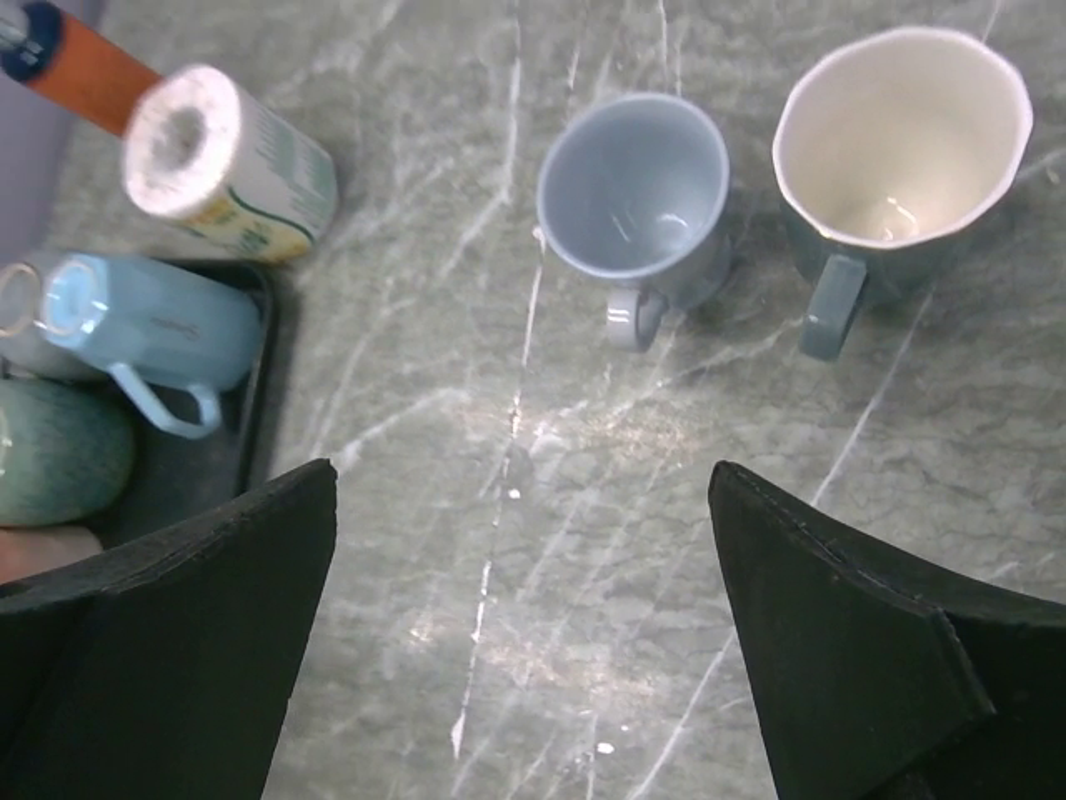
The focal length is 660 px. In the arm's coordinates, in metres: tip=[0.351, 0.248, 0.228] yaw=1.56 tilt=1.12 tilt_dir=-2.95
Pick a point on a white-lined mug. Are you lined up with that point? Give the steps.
White-lined mug: at (900, 134)
Going straight down, the gripper lands at: (700, 510)
Offset right in the picture ≈ 0.105 m
Offset up in the picture ≈ 0.155 m
Picture right, in the arm's axes = (cos(yaw), sin(yaw)) = (cos(1.56), sin(1.56)) = (0.011, 1.000)
Picture up, in the arm's axes = (-sin(yaw), cos(yaw)) = (-1.000, 0.011)
Move = offset right × picture right + offset up × picture up = 0.105 × (0.011, 1.000) + 0.155 × (-1.000, 0.011) = (-0.154, 0.107) m
New position = tip + move = (0.351, 0.248) + (-0.154, 0.107) = (0.197, 0.355) m
Distance to move = √((-0.154)² + 0.107²) = 0.188 m
Lined up (within 0.02 m)? 0.188 ≥ 0.02, so no
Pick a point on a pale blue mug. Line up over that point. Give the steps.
Pale blue mug: at (140, 325)
Going straight down, the gripper lands at: (700, 510)
Offset right in the picture ≈ -0.314 m
Offset up in the picture ≈ 0.112 m
Picture right, in the arm's axes = (cos(yaw), sin(yaw)) = (cos(1.56), sin(1.56)) = (0.011, 1.000)
Picture up, in the arm's axes = (-sin(yaw), cos(yaw)) = (-1.000, 0.011)
Move = offset right × picture right + offset up × picture up = -0.314 × (0.011, 1.000) + 0.112 × (-1.000, 0.011) = (-0.115, -0.313) m
New position = tip + move = (0.351, 0.248) + (-0.115, -0.313) = (0.236, -0.065) m
Distance to move = √((-0.115)² + (-0.313)²) = 0.333 m
Lined up already (within 0.02 m)? 0.333 ≥ 0.02, so no
